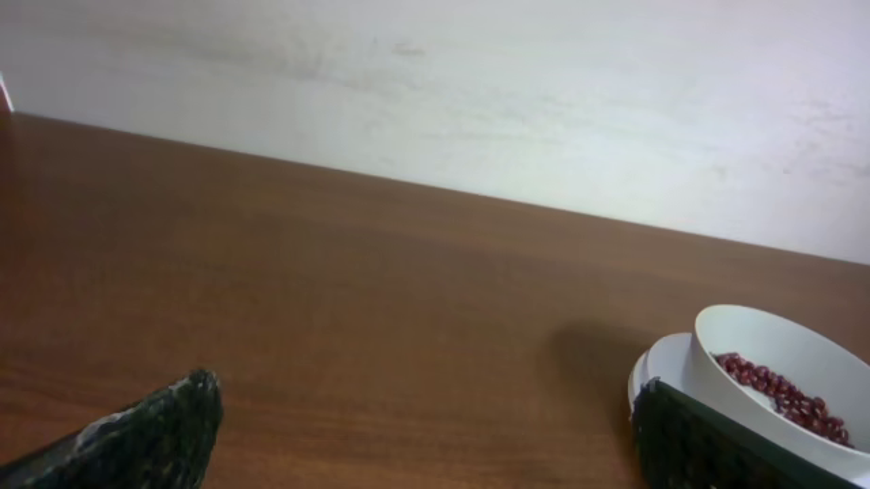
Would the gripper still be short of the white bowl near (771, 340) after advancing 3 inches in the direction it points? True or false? true
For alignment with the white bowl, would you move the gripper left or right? Right, that's it.
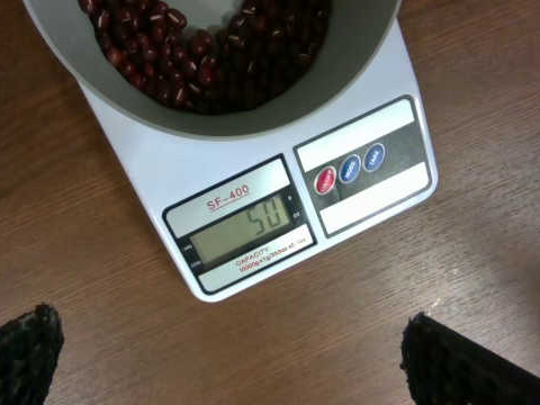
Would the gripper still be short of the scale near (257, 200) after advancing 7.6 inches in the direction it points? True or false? false
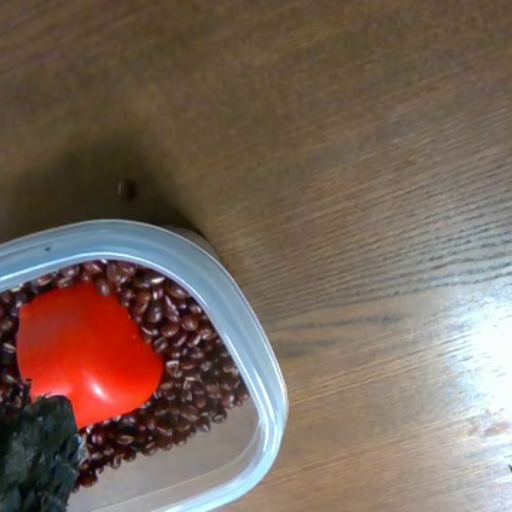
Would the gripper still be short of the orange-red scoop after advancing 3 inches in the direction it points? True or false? false
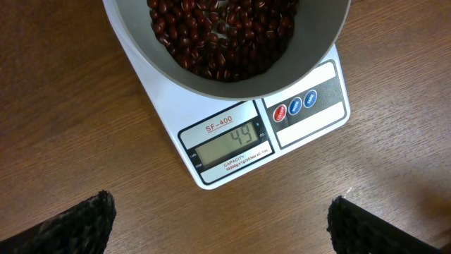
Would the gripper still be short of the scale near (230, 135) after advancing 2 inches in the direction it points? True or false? true
